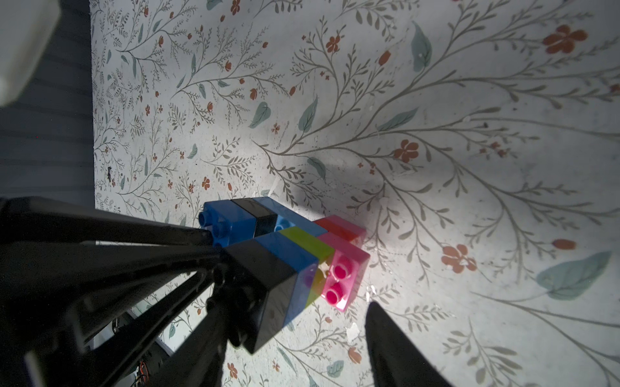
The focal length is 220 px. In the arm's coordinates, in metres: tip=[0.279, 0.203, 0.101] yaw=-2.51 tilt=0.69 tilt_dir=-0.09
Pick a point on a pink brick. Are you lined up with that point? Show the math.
Pink brick: at (342, 268)
Where the gripper would land if it went straight down: (334, 282)
Offset right in the picture ≈ 0.004 m
Offset up in the picture ≈ 0.008 m
Picture right, in the arm's axes = (cos(yaw), sin(yaw)) = (cos(-2.51), sin(-2.51)) = (-0.807, -0.590)
Picture up, in the arm's axes = (-sin(yaw), cos(yaw)) = (0.590, -0.807)
Move = offset right · picture right + offset up · picture up = 0.004 · (-0.807, -0.590) + 0.008 · (0.590, -0.807) = (0.001, -0.009) m
Goal = tip + move = (0.279, 0.203) + (0.001, -0.009) = (0.280, 0.194) m
Distance to move = √(0.001² + (-0.009)²) = 0.009 m
Lined up (within 0.02 m)? 0.009 < 0.02, so yes
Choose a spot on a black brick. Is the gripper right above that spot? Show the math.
Black brick: at (269, 291)
Where the gripper would land if it went straight down: (334, 282)
Offset right in the picture ≈ -0.006 m
Offset up in the picture ≈ 0.014 m, after correcting for the viewing angle (in raw pixels, the point is below the landing spot)
Picture right, in the arm's axes = (cos(yaw), sin(yaw)) = (cos(-2.51), sin(-2.51)) = (-0.807, -0.590)
Picture up, in the arm's axes = (-sin(yaw), cos(yaw)) = (0.590, -0.807)
Move = offset right · picture right + offset up · picture up = -0.006 · (-0.807, -0.590) + 0.014 · (0.590, -0.807) = (0.013, -0.008) m
Goal = tip + move = (0.279, 0.203) + (0.013, -0.008) = (0.292, 0.195) m
Distance to move = √(0.013² + (-0.008)²) = 0.015 m
Lined up (within 0.02 m)? 0.015 < 0.02, so yes
